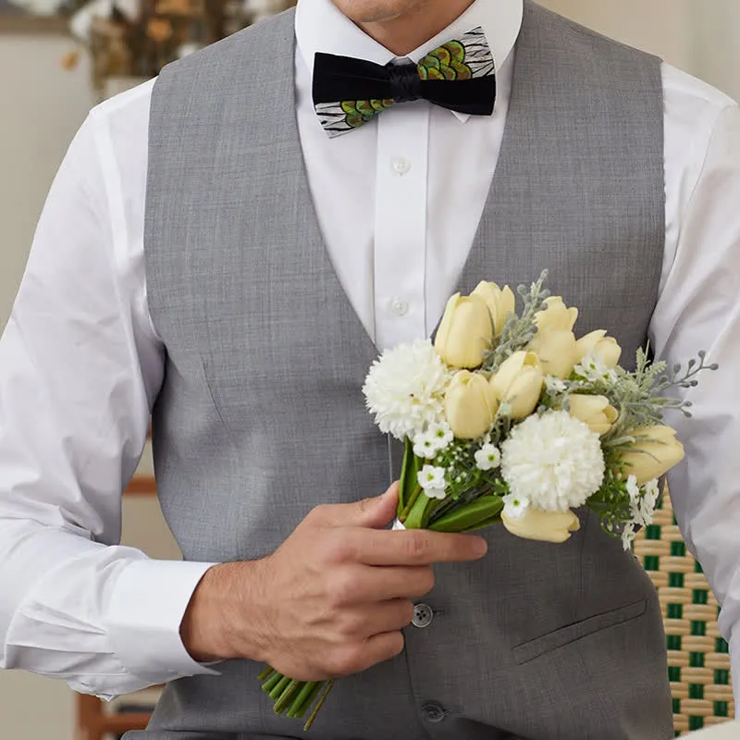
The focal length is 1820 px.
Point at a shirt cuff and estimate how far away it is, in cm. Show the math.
Pixel: (154, 619)
Endpoints: (153, 684), (155, 561)
Apparent size = √((155 − 153)² + (684 − 561)²) = 123 px
True size ≈ 7.9 cm
Depth = focal length × true size / apparent size = 1820 × 7.9 / 123 = 116.9 cm
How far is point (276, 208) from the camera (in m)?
1.22
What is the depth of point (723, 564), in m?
1.23
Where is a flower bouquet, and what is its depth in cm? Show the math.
Pixel: (515, 431)
Endpoints: (260, 675), (704, 353)
Apparent size = √((704 − 260)² + (675 − 353)²) = 548 px
True size ≈ 29.6 cm
Depth = focal length × true size / apparent size = 1820 × 29.6 / 548 = 98.3 cm
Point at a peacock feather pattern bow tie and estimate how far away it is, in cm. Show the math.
Pixel: (405, 82)
Endpoints: (314, 97), (494, 69)
Apparent size = √((494 − 314)² + (97 − 69)²) = 182 px
True size ≈ 12.3 cm
Depth = focal length × true size / apparent size = 1820 × 12.3 / 182 = 123.0 cm
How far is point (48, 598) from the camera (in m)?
1.18
